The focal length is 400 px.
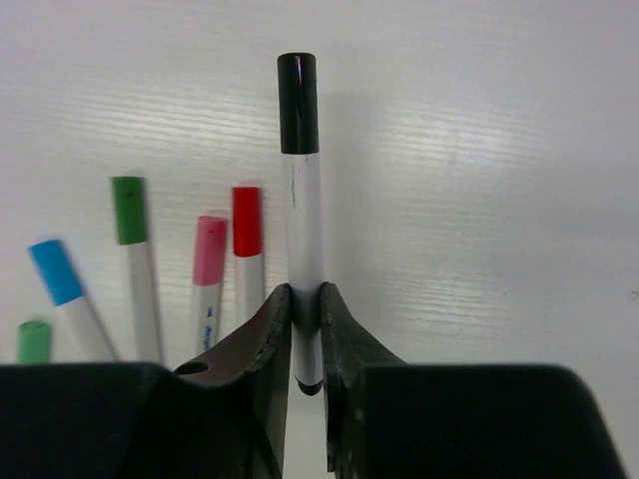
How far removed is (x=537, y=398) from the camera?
0.105 ft

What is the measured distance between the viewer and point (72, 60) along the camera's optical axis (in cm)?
17.1

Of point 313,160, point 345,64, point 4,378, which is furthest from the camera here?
point 345,64

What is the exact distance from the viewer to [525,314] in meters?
0.183

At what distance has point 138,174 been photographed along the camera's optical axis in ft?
0.588

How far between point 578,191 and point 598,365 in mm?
85

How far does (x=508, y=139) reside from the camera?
16.9 centimetres

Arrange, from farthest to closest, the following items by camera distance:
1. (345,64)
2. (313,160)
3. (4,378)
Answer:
(345,64) > (313,160) > (4,378)

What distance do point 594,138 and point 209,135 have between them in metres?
0.167

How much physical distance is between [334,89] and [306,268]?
0.271 ft

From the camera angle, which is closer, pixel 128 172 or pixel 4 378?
pixel 4 378

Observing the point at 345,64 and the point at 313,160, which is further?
the point at 345,64

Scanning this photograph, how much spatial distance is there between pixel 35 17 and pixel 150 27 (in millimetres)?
50

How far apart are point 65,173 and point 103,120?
0.102 ft

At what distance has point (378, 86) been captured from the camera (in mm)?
168

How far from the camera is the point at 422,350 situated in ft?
0.620

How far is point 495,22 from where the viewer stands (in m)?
0.161

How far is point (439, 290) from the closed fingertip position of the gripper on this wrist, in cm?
6.9

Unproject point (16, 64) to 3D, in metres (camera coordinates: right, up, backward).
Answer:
(-0.135, 0.079, -0.172)

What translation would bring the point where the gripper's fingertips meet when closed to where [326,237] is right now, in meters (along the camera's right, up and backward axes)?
(0.008, 0.022, -0.032)

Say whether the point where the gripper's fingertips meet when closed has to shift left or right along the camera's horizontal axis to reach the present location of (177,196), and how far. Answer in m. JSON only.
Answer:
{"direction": "left", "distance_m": 0.061}

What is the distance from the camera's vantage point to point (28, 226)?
186mm

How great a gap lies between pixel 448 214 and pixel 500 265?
34 millimetres

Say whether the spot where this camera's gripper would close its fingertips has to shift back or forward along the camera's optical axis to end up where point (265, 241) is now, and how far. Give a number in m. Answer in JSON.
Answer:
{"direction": "forward", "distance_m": 0.033}

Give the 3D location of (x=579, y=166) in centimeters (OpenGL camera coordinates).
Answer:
(11.3, 3.3, -17.0)

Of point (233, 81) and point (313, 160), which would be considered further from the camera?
point (233, 81)

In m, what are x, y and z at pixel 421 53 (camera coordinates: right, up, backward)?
(0.042, 0.080, -0.165)
